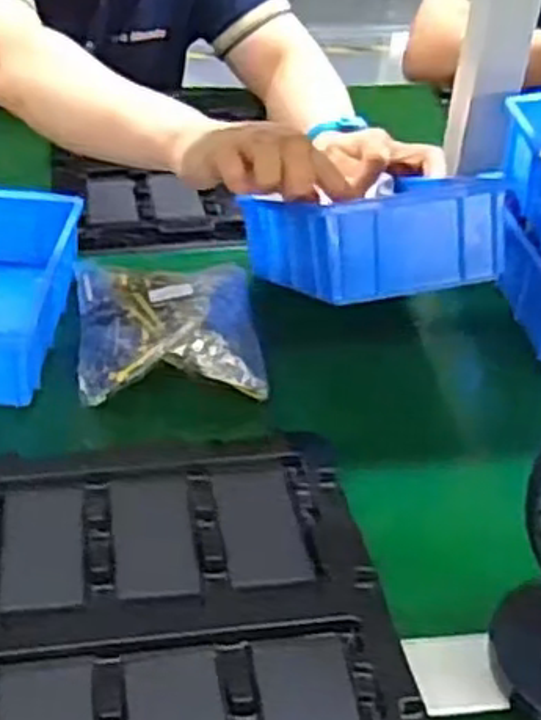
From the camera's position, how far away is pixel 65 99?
70.8 cm

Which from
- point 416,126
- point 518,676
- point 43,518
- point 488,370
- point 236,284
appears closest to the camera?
point 518,676

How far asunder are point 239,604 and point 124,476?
114 mm

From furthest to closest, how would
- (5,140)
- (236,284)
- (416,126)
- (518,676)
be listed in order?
(416,126)
(5,140)
(236,284)
(518,676)

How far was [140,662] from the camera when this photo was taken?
43.2 cm

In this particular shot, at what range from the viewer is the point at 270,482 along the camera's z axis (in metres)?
0.536

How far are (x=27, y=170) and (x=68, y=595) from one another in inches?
21.42

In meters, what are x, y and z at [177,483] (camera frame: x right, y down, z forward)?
(-0.054, 0.071, 0.530)

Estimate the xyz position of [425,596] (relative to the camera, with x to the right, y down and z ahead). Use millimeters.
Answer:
(121, 189, 752)

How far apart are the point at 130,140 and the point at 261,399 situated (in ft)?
0.719

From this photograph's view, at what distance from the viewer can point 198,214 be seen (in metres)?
0.831

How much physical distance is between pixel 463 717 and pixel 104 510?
0.693 feet

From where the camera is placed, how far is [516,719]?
448 millimetres

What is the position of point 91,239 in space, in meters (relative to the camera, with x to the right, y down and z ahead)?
(-0.154, -0.103, 0.784)

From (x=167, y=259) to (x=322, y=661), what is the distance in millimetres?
398

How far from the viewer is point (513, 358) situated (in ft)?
2.640

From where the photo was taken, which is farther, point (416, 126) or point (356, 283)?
point (416, 126)

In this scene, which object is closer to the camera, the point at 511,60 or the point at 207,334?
the point at 207,334

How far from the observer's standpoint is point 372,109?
3.851 ft

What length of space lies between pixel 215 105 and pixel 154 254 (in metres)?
0.491

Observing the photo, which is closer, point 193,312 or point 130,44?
point 193,312

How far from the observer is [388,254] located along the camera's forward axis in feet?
1.986

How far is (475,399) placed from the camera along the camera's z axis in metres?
0.821
